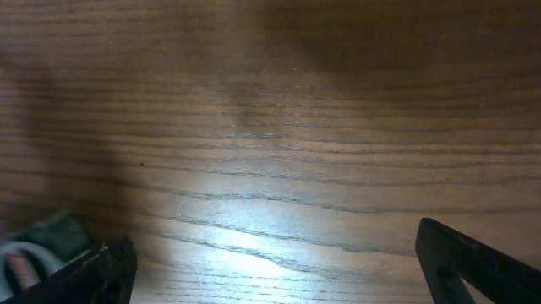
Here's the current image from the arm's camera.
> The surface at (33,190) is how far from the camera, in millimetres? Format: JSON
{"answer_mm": 189}
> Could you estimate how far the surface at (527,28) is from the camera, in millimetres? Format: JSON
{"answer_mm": 142}
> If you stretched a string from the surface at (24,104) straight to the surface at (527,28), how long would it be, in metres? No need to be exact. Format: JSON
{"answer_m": 0.30}
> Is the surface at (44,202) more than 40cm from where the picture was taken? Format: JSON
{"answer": false}
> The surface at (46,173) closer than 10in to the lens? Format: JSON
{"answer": true}
